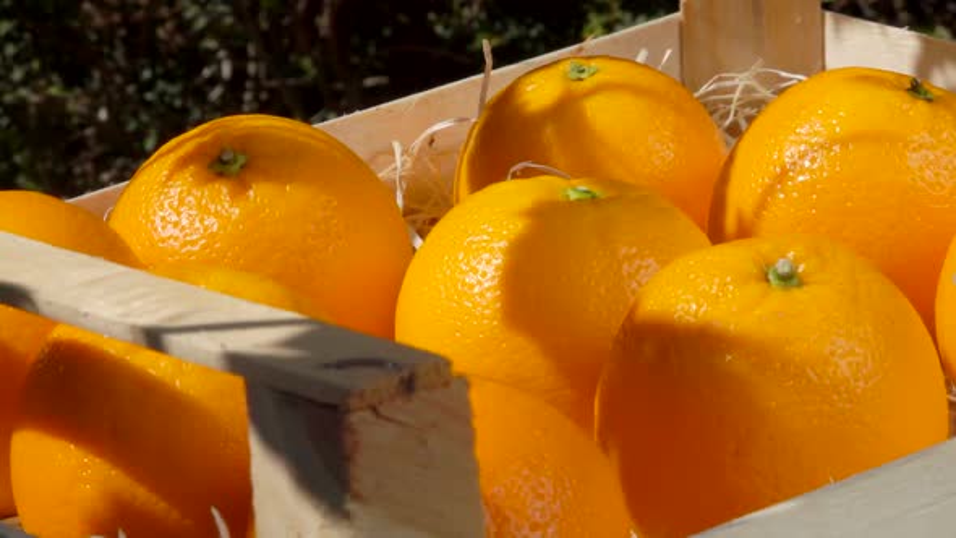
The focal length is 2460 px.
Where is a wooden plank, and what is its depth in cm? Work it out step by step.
Location: (460, 101)
Edge pixels: (76, 203), (674, 38)
Size in pixels = sqrt((674 - 76)^2 + (203 - 38)^2) = 620 px
Physical size: about 20.7 cm
Distance from the camera = focal length * physical size / size in pixels = 2460 * 20.7 / 620 = 82.1 cm
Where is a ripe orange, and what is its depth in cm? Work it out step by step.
Location: (538, 281)
Edge pixels: (402, 342), (684, 216)
Size in pixels = sqrt((684 - 402)^2 + (342 - 216)^2) = 309 px
Physical size: about 7.7 cm
Distance from the camera = focal length * physical size / size in pixels = 2460 * 7.7 / 309 = 61.3 cm
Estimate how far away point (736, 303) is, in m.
0.575
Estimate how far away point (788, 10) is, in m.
0.851
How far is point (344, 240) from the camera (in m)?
0.650
